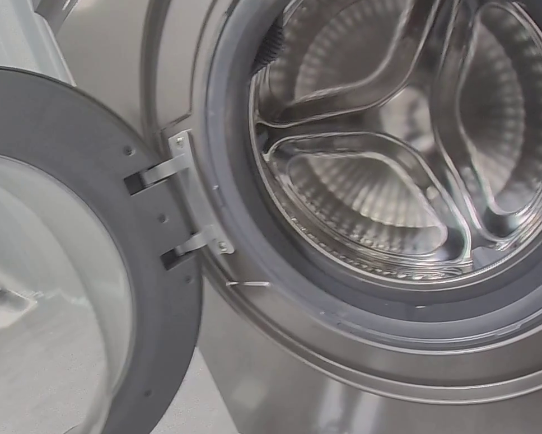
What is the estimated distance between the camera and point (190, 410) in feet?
1.829

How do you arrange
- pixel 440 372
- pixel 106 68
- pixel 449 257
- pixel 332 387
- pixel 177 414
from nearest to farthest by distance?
1. pixel 440 372
2. pixel 106 68
3. pixel 332 387
4. pixel 449 257
5. pixel 177 414

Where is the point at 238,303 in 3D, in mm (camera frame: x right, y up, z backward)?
(-35, -97, -324)

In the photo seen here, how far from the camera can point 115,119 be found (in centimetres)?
23.4

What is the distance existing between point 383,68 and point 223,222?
35.4 cm

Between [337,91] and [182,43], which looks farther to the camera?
[337,91]

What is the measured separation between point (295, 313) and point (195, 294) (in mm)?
106

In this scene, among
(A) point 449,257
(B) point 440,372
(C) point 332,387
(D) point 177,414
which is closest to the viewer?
(B) point 440,372

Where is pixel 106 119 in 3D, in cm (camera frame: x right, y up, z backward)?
(-13.4, 9.2, -22.7)

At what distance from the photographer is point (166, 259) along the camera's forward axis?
0.262 m

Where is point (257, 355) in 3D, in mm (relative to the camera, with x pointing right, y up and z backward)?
(-11, -169, -339)

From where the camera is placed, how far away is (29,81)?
187 mm

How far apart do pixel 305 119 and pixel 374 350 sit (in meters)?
0.388

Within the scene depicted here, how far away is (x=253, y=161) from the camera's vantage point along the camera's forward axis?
0.997 ft

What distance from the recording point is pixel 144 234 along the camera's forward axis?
0.243m

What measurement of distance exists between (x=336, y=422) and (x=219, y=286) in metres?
0.232

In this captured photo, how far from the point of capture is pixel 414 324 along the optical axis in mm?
246

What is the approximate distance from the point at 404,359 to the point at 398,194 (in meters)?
0.303

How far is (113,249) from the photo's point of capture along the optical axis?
0.225m

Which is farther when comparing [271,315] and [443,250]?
[443,250]

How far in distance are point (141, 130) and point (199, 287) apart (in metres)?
0.173

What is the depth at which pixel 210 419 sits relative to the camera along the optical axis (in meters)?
0.525

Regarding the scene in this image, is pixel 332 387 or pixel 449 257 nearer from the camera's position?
pixel 332 387
